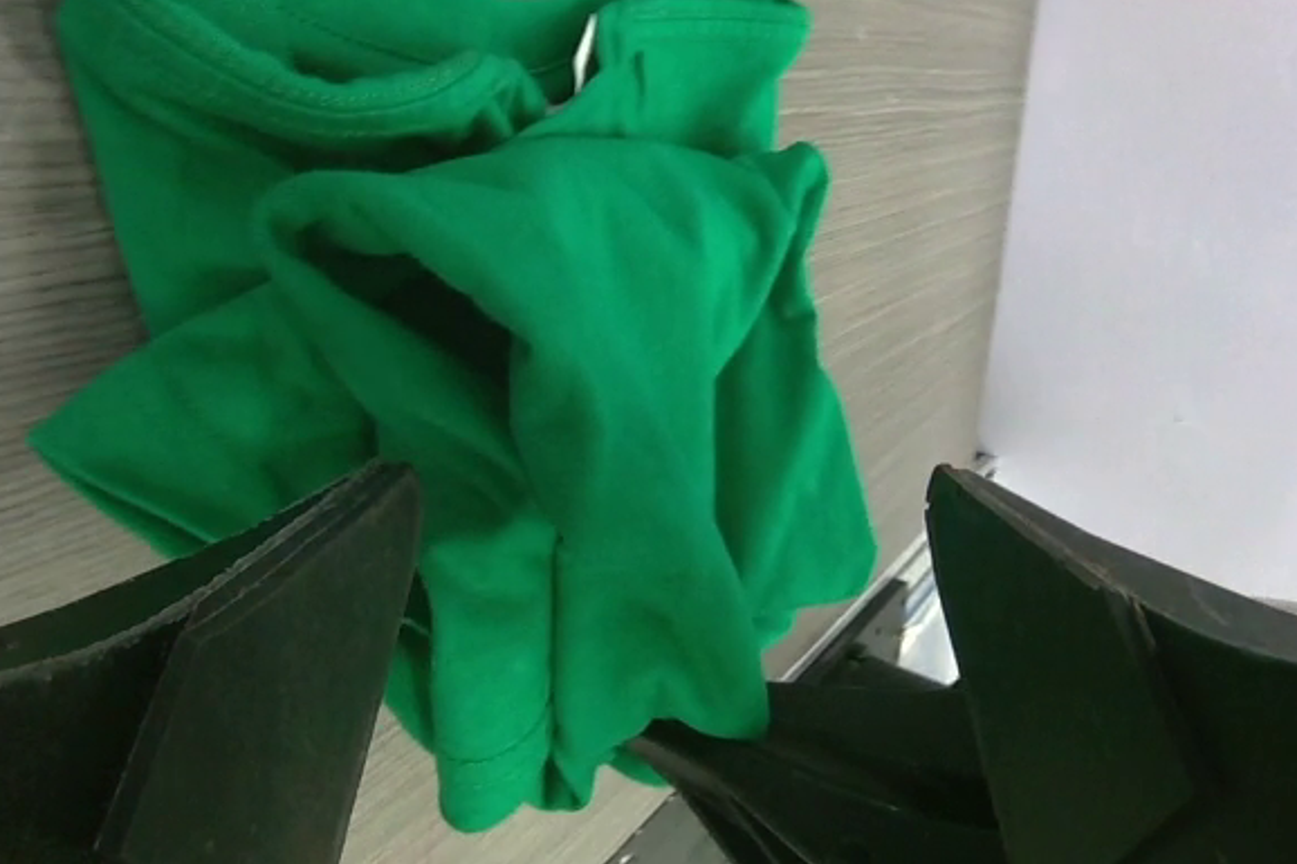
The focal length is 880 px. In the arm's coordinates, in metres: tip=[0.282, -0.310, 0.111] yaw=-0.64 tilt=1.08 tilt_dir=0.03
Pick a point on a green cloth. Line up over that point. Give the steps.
Green cloth: at (476, 265)
Spot straight below the gripper: (590, 456)
Offset right in the picture ~ -0.010 m
Offset up in the picture ~ 0.035 m
Picture right, in the arm's axes = (cos(yaw), sin(yaw)) = (cos(-0.64), sin(-0.64)) = (0.802, -0.597)
Picture up, in the arm's axes = (-sin(yaw), cos(yaw)) = (0.597, 0.802)
Move = offset right * picture right + offset up * picture up = -0.010 * (0.802, -0.597) + 0.035 * (0.597, 0.802) = (0.013, 0.034) m
Goal = tip + move = (0.282, -0.310) + (0.013, 0.034) = (0.295, -0.276) m
Distance to move = sqrt(0.013**2 + 0.034**2) = 0.036 m
Lined up before the move (within 0.02 m)? 0.036 >= 0.02, so no
